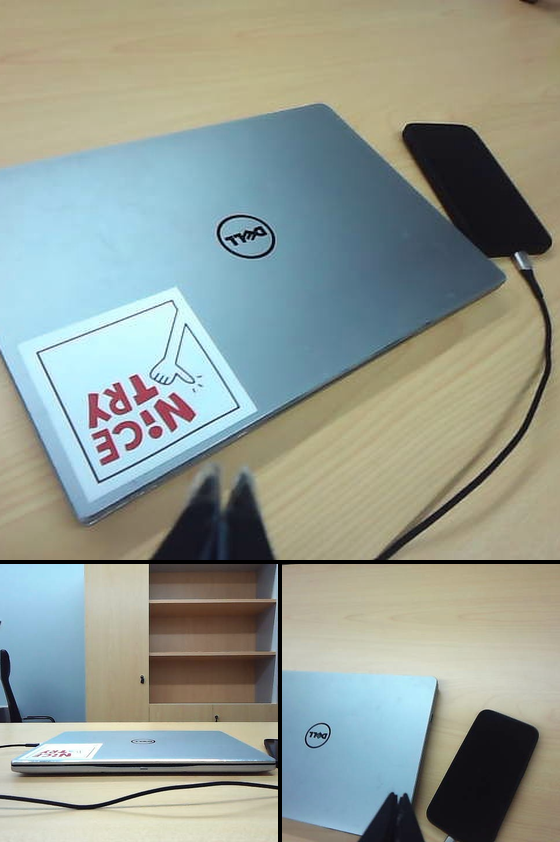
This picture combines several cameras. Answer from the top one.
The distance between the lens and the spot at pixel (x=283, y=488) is 27.6cm.
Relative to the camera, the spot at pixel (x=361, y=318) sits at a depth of 33.6cm.
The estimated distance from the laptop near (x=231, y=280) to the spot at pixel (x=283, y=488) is 12.5cm.
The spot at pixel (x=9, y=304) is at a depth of 28.3cm.
